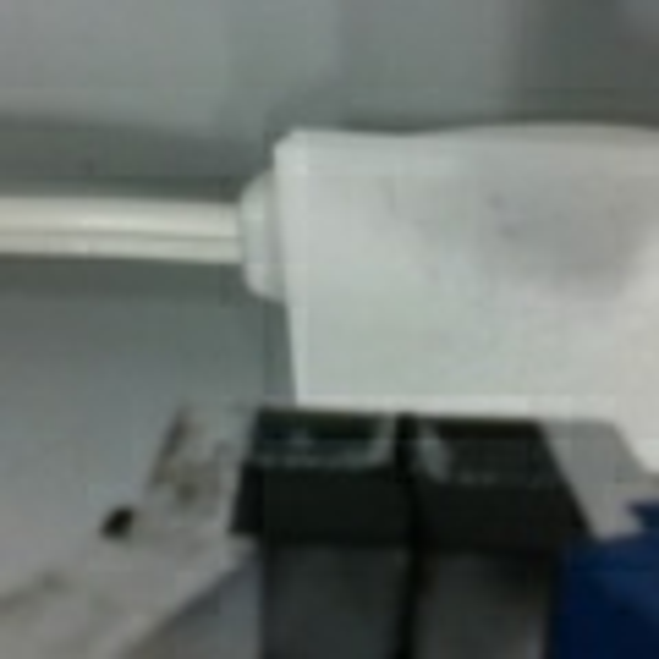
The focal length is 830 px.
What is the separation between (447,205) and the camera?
2.94 inches

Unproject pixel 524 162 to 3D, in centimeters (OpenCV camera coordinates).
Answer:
(1.5, -1.7, 7.3)

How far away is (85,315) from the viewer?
0.369 feet

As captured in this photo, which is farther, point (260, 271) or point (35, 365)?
point (35, 365)

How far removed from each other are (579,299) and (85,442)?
0.078 m

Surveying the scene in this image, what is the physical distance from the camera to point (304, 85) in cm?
9.4

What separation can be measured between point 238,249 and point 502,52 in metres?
0.036

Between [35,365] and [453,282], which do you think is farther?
[35,365]

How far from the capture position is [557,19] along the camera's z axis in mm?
89

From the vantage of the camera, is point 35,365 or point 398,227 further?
point 35,365

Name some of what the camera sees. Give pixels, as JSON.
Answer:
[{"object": "blurred white cable plug", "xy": [453, 260]}]

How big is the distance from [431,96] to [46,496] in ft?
0.272

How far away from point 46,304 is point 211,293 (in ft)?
0.075

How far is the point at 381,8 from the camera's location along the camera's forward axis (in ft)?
0.295

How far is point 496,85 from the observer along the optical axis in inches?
3.63

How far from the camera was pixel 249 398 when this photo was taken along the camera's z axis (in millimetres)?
116

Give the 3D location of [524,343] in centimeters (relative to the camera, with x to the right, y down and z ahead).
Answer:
(1.6, -0.1, 8.0)

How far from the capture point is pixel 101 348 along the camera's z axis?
115 mm
